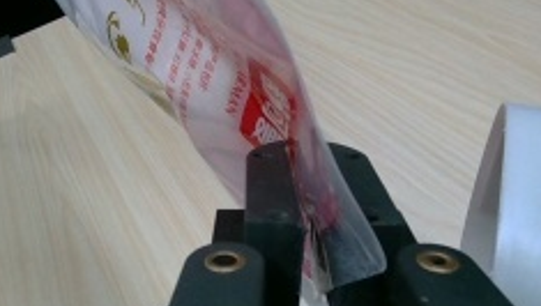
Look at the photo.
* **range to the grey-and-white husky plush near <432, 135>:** not in this picture
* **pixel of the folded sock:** folded sock not found
